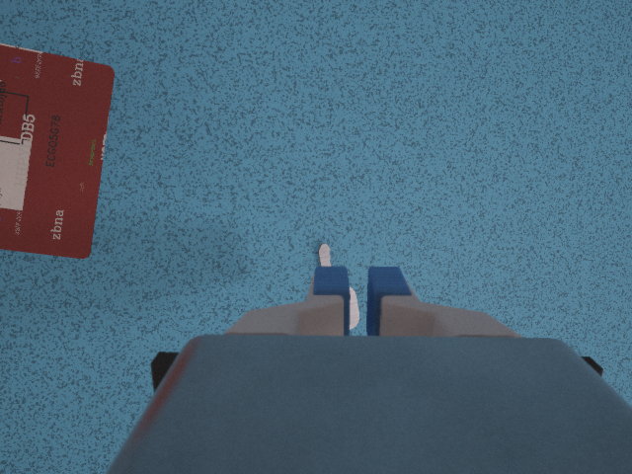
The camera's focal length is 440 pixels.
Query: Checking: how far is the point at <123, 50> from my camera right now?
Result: roughly 19.5 cm
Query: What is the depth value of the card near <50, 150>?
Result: roughly 19.1 cm
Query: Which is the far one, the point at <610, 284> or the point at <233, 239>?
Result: the point at <610, 284>
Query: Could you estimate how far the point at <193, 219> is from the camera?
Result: roughly 20.5 cm
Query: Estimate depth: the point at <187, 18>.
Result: roughly 19.9 cm
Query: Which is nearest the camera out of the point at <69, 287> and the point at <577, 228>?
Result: the point at <69, 287>
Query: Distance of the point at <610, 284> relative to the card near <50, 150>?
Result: roughly 29.8 cm
